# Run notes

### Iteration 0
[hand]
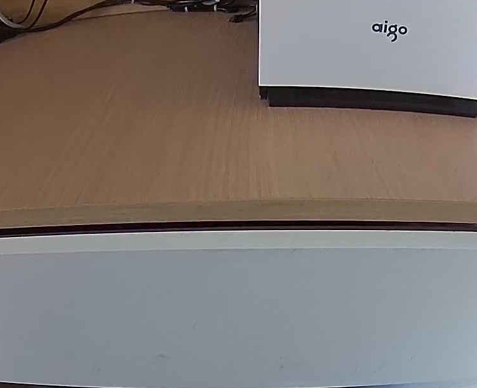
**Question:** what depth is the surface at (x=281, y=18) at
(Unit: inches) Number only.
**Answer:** 13.8


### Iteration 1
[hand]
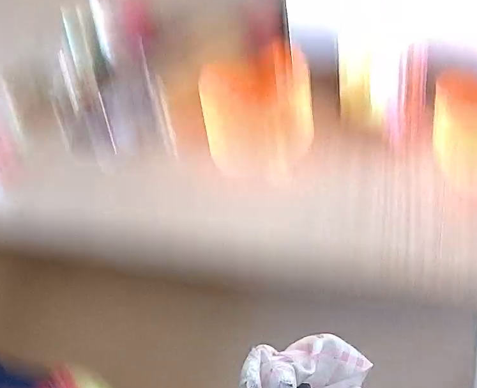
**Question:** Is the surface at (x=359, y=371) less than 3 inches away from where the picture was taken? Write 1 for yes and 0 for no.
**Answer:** 0

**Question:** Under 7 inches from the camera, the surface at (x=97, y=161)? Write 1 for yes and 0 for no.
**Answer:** 0

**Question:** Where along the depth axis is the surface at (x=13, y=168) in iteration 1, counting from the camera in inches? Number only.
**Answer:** 11.7

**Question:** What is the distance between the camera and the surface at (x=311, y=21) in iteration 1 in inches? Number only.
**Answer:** 12.0


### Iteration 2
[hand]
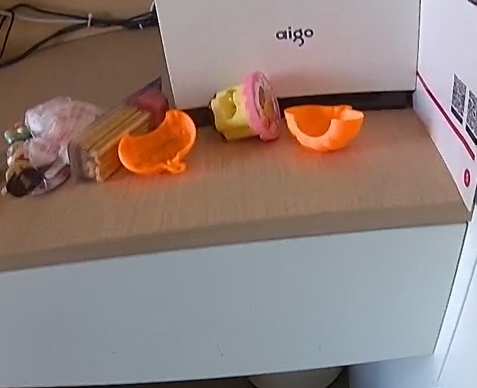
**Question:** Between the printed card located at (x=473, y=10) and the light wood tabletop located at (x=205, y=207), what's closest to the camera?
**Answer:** printed card

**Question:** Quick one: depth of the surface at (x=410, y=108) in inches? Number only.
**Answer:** 15.5

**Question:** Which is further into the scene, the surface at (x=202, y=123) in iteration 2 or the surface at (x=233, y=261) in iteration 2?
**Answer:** surface at (x=202, y=123) in iteration 2

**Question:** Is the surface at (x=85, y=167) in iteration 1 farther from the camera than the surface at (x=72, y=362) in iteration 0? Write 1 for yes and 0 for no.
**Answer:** 0

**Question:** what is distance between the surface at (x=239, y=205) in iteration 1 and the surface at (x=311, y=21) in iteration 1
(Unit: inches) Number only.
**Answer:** 5.5

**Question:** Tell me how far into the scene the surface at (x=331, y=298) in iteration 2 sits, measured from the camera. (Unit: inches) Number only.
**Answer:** 13.1

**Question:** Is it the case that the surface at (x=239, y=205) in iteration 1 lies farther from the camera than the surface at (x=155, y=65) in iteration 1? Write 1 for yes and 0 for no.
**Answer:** 0

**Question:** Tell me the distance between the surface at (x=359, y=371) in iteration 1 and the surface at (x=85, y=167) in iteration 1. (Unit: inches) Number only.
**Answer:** 8.6

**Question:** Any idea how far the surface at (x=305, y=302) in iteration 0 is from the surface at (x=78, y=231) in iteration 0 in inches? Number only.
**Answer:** 6.4

